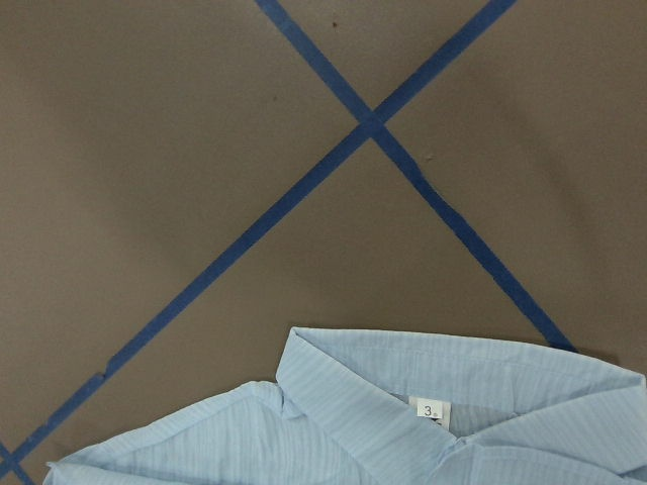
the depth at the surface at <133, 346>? 33.3cm, roughly.
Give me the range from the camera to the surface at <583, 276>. Its depth is about 26.1cm.
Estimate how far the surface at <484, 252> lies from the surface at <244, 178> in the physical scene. Around 15.3cm, point to point.
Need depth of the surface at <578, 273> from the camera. About 26.1cm.
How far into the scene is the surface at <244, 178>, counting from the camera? Approximately 29.5cm.
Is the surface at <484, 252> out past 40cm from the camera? no
